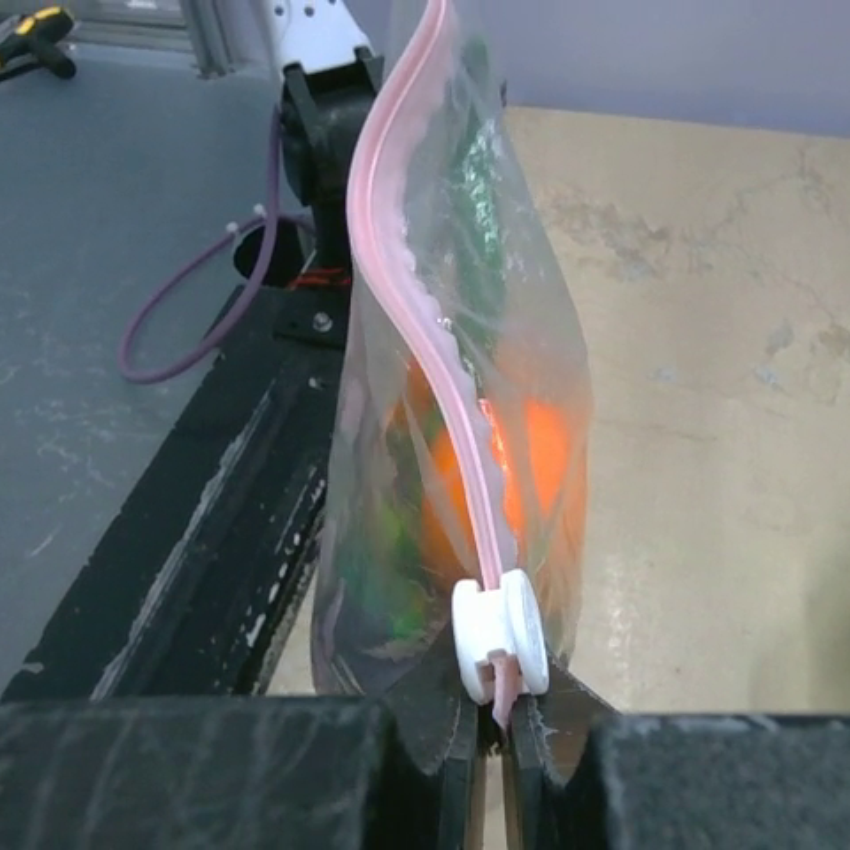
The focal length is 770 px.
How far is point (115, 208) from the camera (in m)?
0.641
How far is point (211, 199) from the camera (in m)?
0.648
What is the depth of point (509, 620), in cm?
10.2
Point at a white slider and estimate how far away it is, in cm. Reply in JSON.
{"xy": [494, 615], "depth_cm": 10.4}
